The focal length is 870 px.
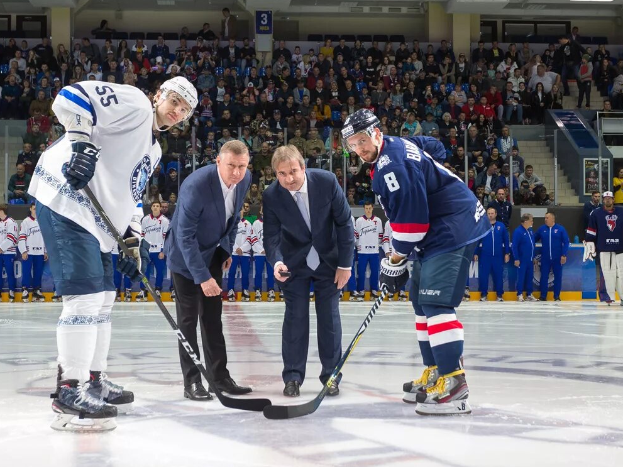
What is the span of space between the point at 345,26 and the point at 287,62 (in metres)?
4.40

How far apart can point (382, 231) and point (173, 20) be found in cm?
1219

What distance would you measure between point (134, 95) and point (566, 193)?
41.4 feet

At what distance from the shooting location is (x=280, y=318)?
33.5 ft

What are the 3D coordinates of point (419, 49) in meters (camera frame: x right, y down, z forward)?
(2.70, -4.59, 21.73)

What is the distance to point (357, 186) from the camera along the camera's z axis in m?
15.2

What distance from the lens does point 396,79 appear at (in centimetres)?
2037

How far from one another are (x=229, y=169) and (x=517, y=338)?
13.4ft

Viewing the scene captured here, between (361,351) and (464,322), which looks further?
(464,322)

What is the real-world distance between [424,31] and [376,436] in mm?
21827

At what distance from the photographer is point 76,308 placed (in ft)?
12.0

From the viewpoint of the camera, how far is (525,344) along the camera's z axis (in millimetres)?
7169

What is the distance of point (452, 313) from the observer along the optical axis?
4224mm

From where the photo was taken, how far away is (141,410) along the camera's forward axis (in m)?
4.08

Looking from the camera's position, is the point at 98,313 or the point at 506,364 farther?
the point at 506,364

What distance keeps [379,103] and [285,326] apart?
1439cm

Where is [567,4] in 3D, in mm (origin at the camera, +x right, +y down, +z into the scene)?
(6982, -6255, 23920)

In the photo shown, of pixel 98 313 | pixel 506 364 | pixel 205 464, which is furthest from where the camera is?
pixel 506 364

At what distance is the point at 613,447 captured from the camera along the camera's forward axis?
3356mm

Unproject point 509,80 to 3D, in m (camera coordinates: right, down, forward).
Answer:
(4.65, -3.61, 20.57)

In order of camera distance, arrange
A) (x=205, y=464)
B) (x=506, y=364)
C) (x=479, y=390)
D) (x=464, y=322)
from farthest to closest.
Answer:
1. (x=464, y=322)
2. (x=506, y=364)
3. (x=479, y=390)
4. (x=205, y=464)

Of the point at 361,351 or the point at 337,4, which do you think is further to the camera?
the point at 337,4

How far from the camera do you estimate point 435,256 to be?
4.24 meters
